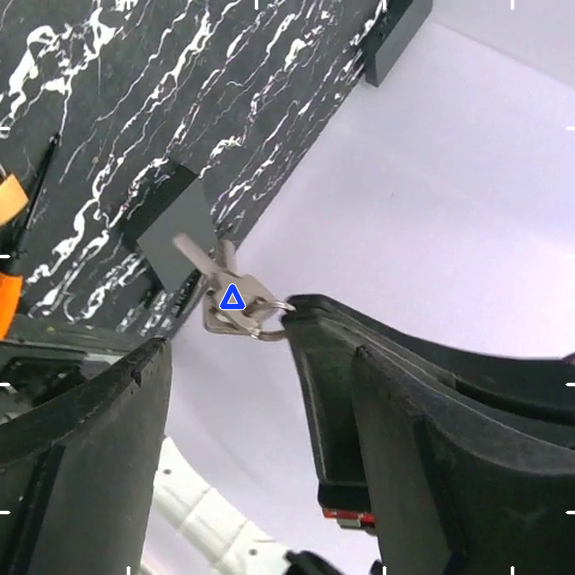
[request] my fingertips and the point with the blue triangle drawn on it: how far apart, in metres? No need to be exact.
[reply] 0.03 m
